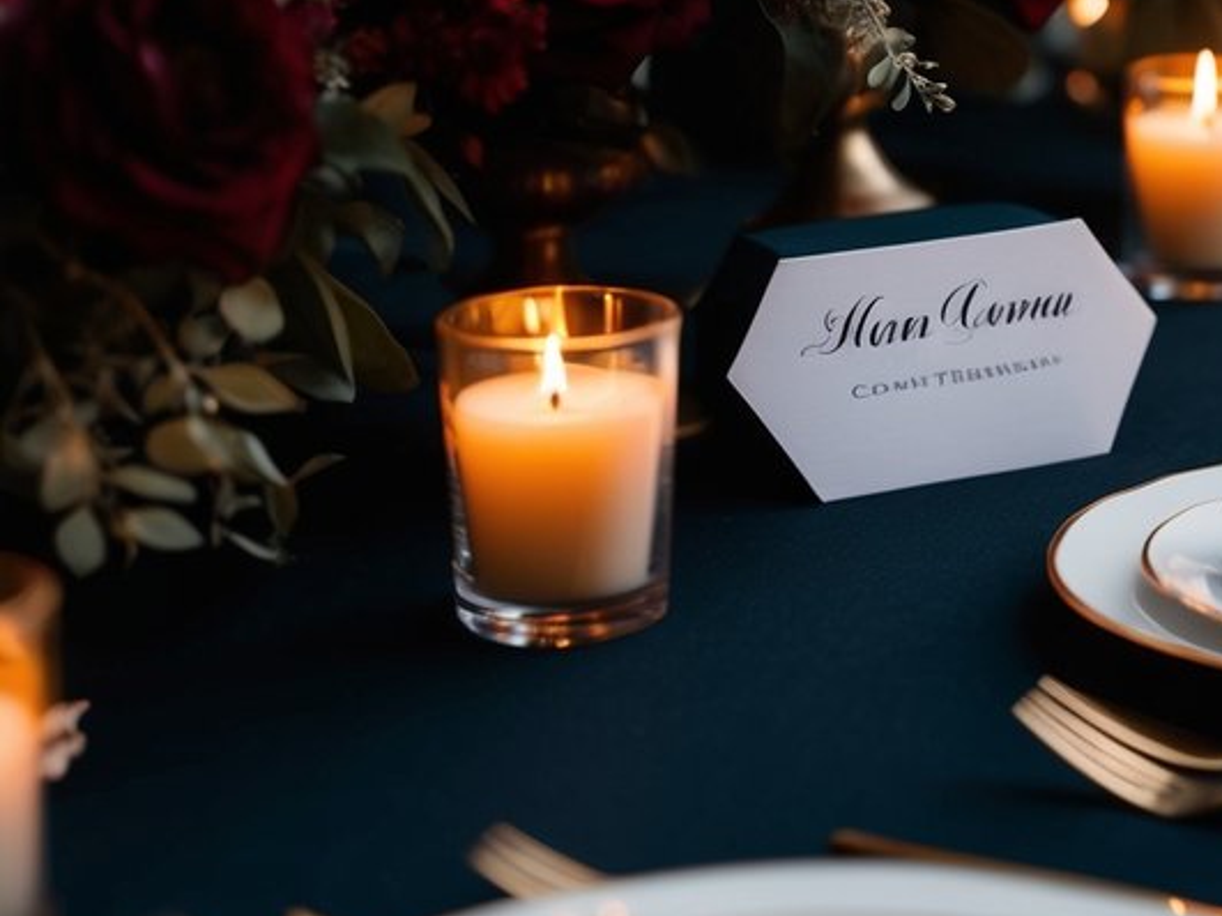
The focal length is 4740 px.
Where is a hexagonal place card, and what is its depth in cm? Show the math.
Position in the image: (926, 344)
Edge pixels: (703, 344), (1144, 344)
Size in pixels = 1144 - 703 = 441 px
Actual size ≈ 14.9 cm
Depth = focal length × actual size / size in pixels = 4740 × 14.9 / 441 = 160.1 cm
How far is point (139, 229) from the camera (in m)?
1.380
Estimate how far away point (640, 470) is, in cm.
143.8
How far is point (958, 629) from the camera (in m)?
1.450
